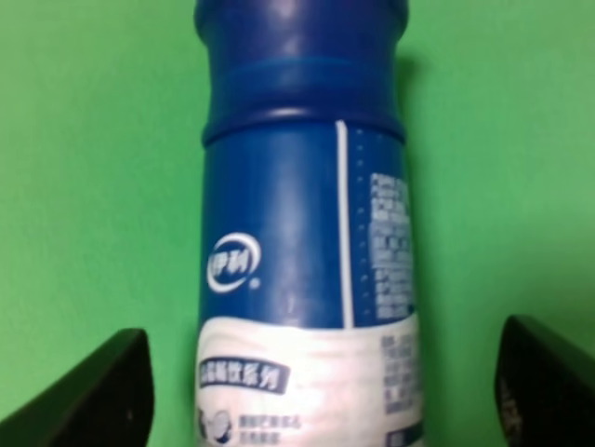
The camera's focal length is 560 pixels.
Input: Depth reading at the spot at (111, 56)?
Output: About 15.4 centimeters.
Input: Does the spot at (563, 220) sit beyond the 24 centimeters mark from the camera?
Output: Nope.
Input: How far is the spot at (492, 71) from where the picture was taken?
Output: About 16.6 centimeters.
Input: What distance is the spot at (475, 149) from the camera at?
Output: About 16.2 centimeters.
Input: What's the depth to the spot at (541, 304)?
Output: About 15.6 centimeters.
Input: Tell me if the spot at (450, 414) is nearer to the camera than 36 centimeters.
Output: Yep.
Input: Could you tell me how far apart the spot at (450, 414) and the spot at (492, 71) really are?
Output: About 9.7 centimeters.
